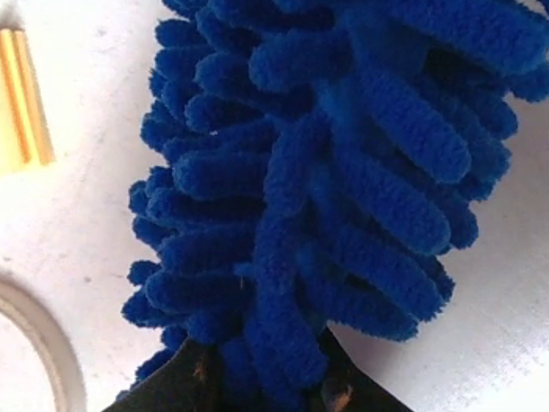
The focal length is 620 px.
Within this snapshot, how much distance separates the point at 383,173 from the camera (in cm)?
9.6

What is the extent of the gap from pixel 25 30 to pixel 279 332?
0.604ft

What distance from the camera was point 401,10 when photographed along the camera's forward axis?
3.60 inches

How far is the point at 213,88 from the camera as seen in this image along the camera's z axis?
0.11 metres

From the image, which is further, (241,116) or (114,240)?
(114,240)

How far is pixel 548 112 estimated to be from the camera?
16.2 centimetres

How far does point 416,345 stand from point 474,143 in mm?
99

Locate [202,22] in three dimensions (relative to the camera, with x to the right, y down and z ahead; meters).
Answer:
(-0.013, -0.032, 0.112)

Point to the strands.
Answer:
(355,110)

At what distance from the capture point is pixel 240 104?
11.1 centimetres

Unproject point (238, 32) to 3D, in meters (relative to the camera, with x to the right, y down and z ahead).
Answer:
(-0.006, -0.030, 0.109)

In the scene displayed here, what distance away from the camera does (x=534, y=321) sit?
0.17 meters

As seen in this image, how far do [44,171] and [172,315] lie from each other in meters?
0.15

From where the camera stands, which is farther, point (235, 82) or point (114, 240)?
point (114, 240)

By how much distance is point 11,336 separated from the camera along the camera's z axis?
0.893 feet

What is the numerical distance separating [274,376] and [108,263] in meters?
0.15

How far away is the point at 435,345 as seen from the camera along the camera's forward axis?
185mm

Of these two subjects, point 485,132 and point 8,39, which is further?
point 8,39
